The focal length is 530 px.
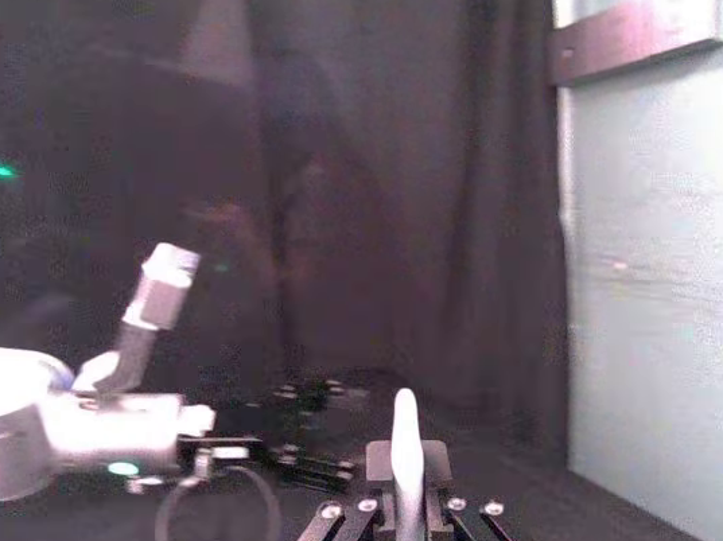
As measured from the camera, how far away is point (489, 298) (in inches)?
36.74

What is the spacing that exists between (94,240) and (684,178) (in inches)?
33.31

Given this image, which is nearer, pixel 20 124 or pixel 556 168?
pixel 20 124

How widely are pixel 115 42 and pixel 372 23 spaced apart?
385 millimetres

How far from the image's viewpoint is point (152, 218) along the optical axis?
797 mm

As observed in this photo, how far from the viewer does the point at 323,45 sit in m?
0.83

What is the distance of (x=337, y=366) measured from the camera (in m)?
0.93

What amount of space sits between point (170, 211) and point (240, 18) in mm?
310

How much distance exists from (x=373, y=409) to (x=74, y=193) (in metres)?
0.53

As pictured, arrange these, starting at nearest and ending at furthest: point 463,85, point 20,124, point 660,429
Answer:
1. point 20,124
2. point 660,429
3. point 463,85

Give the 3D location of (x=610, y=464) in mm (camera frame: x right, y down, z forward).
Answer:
(418, 326, 883)

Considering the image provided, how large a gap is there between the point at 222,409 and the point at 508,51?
74.2cm

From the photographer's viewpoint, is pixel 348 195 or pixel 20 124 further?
pixel 348 195

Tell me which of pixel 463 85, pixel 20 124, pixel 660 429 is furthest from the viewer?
pixel 463 85

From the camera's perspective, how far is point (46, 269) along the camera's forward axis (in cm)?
76.4

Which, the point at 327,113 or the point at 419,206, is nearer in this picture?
the point at 327,113

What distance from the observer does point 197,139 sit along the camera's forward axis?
0.80 m

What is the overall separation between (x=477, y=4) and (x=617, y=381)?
659mm

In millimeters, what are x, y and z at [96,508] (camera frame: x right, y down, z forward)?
(-258, 232, 521)

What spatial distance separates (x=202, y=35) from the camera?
77.5 centimetres

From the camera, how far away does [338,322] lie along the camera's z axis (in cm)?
91.8

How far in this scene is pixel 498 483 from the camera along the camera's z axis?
0.54 meters

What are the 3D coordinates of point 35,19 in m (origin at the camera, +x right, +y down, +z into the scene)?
(-0.444, -0.342, 0.715)
